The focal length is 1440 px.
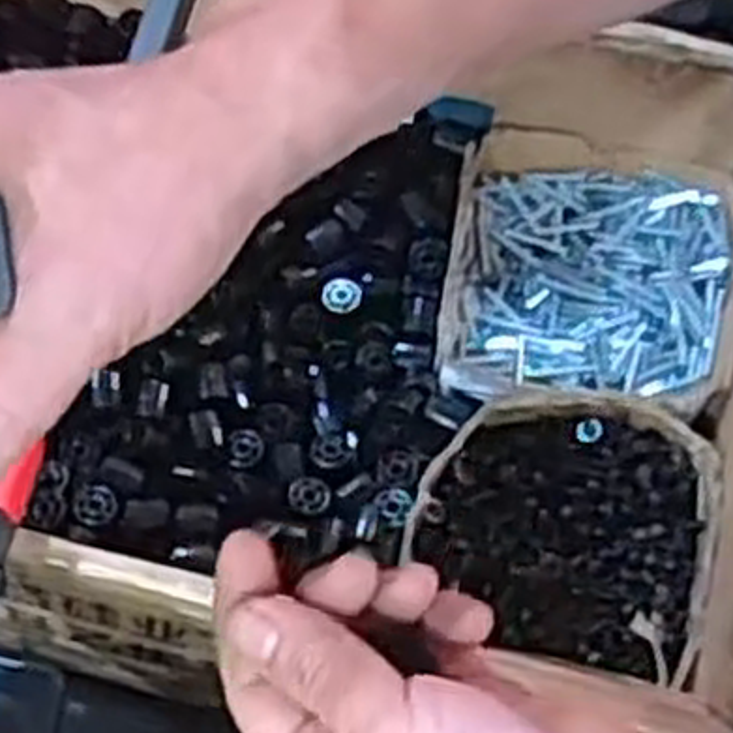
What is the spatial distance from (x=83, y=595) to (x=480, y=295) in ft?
1.036

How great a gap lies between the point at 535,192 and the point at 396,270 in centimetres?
9.5

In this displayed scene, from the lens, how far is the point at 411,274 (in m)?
0.786

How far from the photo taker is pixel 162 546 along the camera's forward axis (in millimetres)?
683

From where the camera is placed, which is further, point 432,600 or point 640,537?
point 640,537

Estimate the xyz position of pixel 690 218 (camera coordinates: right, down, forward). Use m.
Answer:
(0.173, -0.080, 0.794)

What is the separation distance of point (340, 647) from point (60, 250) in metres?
0.159

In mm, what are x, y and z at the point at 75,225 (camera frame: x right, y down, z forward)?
(-70, -34, 342)

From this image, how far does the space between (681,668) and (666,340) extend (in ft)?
0.612

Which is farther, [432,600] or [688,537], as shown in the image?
[688,537]

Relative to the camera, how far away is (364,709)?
0.411 metres

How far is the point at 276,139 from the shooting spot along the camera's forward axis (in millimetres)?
359

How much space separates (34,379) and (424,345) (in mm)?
446

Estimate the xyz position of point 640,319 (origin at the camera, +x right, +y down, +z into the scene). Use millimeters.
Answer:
(143, -25, 777)

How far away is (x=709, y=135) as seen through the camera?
769 millimetres

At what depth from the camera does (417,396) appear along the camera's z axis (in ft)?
2.451

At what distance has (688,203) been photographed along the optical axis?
798 millimetres

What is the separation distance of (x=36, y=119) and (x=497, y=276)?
0.484 m

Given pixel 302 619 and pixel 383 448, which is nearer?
pixel 302 619

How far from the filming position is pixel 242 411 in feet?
2.424

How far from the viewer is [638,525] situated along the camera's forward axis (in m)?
0.717
